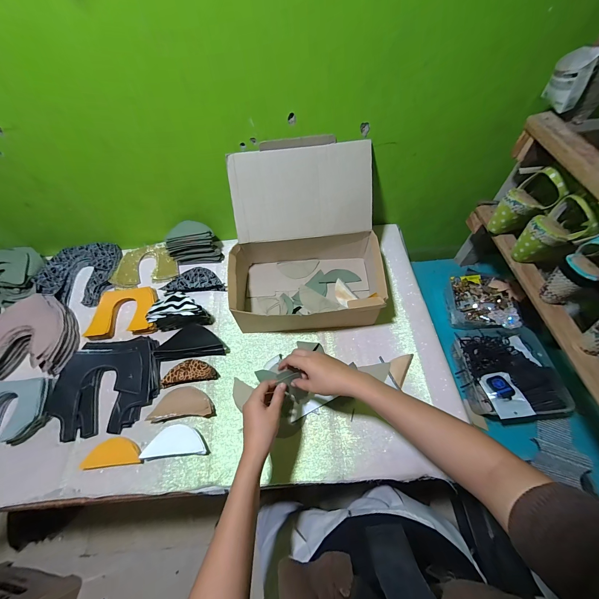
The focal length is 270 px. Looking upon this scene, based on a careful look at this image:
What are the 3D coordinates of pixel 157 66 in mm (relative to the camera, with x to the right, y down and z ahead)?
(-243, -397, 457)

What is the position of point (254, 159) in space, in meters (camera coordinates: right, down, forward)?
(-0.097, -0.300, 0.574)

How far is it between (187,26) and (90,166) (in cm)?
35.3

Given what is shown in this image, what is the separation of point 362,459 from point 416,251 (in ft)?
2.050

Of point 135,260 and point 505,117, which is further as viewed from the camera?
point 135,260

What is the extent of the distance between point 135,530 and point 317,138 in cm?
142.7

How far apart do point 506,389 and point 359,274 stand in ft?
1.336

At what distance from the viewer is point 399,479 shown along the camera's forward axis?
0.475 meters

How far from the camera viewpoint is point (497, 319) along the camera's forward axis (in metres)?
0.657

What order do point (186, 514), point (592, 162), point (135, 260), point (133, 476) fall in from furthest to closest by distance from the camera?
point (186, 514)
point (135, 260)
point (133, 476)
point (592, 162)

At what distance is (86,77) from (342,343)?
0.685 m

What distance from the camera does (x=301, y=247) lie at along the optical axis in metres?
0.698

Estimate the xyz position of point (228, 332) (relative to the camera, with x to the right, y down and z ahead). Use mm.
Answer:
(-167, 78, 633)

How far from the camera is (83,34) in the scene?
41.4 centimetres

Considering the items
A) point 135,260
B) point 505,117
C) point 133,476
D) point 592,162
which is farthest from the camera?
point 135,260

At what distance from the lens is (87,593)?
0.914m

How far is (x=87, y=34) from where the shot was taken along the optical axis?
41.5 cm

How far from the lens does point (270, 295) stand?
26.74 inches

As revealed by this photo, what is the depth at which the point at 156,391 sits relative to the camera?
1.847 feet

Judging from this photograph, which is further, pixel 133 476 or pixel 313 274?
pixel 313 274

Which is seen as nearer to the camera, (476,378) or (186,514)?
(476,378)

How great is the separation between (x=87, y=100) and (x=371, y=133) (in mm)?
542

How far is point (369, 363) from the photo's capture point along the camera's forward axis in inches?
22.81
